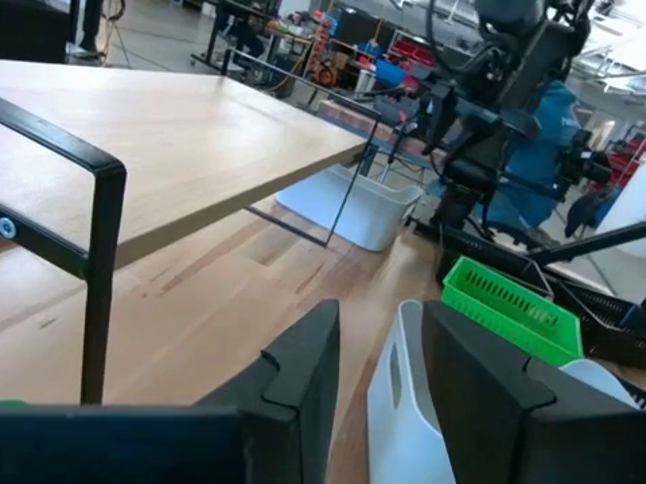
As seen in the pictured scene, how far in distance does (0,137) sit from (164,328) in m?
0.181

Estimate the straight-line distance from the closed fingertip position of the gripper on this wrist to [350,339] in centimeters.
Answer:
31.5

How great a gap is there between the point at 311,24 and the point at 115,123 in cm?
300.3

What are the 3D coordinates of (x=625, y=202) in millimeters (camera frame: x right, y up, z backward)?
(2143, 282, -2945)

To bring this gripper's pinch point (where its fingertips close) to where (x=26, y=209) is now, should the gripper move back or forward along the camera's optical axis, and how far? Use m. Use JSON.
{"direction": "forward", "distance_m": 0.060}

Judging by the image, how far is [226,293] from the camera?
413mm

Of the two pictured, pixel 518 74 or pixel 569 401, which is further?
pixel 518 74

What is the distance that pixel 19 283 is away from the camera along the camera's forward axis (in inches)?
13.35

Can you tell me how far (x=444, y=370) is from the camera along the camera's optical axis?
0.280 feet

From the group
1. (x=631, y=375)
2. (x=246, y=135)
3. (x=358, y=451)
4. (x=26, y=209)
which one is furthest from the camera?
(x=631, y=375)

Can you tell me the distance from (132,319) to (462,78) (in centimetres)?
48.6

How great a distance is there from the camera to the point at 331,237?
606mm

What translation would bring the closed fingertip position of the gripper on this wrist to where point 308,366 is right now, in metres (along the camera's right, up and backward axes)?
(-0.019, 0.000, 0.038)

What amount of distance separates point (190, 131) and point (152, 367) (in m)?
0.167

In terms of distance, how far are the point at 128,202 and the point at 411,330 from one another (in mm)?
235

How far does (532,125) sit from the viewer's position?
53.3 centimetres

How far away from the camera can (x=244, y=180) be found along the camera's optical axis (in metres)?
0.262

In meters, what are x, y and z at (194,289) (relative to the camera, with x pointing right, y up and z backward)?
(-0.116, -0.044, -0.403)

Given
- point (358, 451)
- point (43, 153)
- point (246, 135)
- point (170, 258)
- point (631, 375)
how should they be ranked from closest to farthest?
point (43, 153), point (358, 451), point (246, 135), point (170, 258), point (631, 375)

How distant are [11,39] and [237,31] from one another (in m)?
1.509

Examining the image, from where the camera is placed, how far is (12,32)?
1.870 meters

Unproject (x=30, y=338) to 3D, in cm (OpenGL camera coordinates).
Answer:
(-19.4, -6.4, -29.8)

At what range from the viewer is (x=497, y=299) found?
53.8 centimetres

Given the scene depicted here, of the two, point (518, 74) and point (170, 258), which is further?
point (518, 74)

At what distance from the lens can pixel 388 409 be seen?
276 millimetres

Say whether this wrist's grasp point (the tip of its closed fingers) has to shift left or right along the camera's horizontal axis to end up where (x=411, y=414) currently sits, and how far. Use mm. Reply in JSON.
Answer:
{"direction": "right", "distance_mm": 31}

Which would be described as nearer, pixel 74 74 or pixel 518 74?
pixel 74 74
